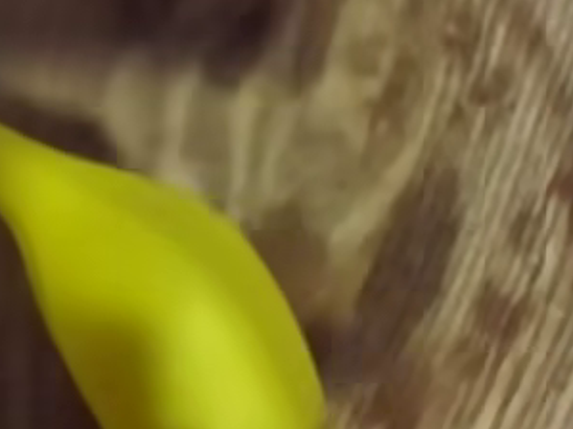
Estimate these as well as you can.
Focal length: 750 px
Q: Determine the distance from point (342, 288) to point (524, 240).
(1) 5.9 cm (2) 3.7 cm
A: 1
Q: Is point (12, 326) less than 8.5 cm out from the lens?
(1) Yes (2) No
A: 2
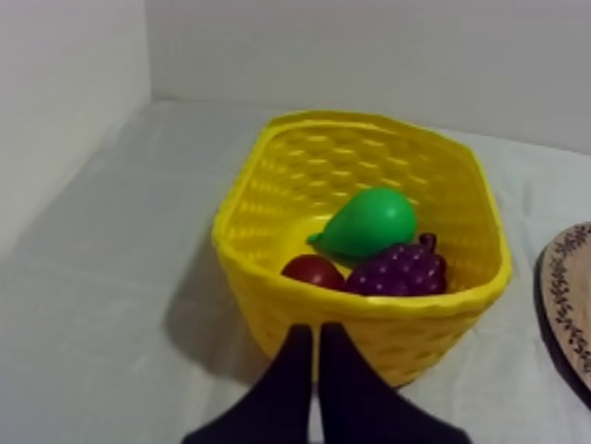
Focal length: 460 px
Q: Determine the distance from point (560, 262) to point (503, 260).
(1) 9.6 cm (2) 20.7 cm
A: 2
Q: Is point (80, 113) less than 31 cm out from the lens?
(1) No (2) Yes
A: 1
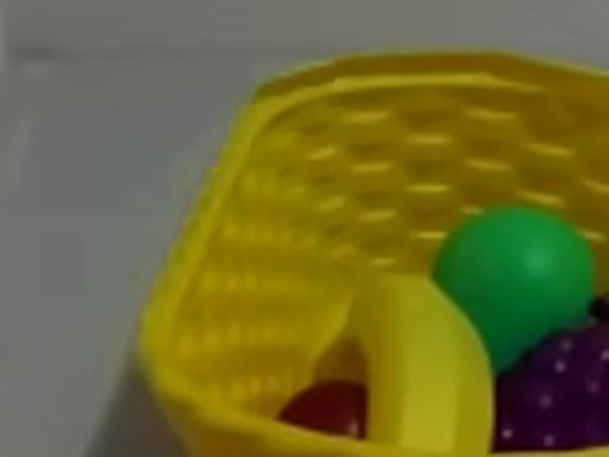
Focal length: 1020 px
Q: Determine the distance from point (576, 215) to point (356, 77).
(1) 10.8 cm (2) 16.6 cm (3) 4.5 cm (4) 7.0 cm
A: 1
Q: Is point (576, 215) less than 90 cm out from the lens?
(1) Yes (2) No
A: 1
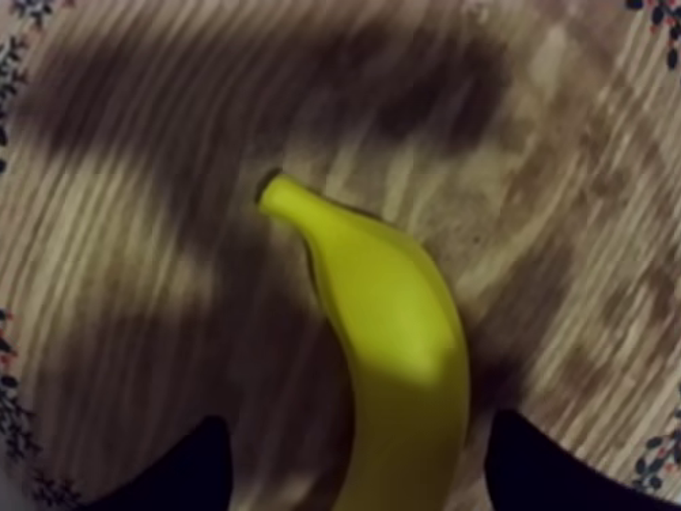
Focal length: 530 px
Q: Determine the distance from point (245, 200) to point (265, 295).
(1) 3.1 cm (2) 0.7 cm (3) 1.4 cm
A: 1
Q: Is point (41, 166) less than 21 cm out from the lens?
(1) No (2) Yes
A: 2
